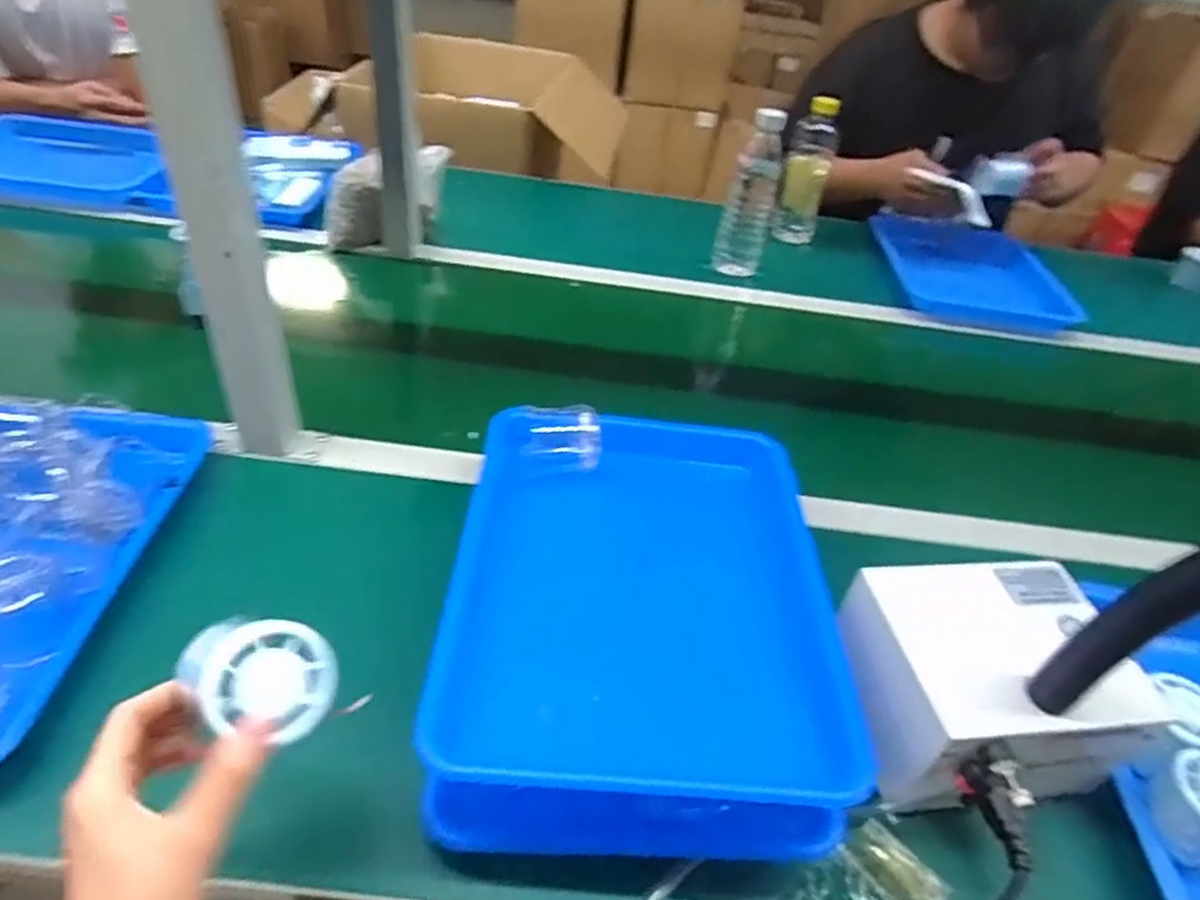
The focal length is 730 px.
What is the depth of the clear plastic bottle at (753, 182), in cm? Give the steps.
Opposite edges: (777, 109), (730, 277)
Actual size ≈ 24.8 cm
Size in pixels = √((777 - 730)² + (277 - 109)²) = 174 px
Distance = focal length × actual size / size in pixels = 730 × 24.8 / 174 = 104.0 cm
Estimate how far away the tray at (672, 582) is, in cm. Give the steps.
Opposite edges: (415, 729), (867, 729)
Actual size ≈ 32.1 cm
Size in pixels = 867 - 415 = 452 px
Distance = focal length × actual size / size in pixels = 730 × 32.1 / 452 = 51.8 cm
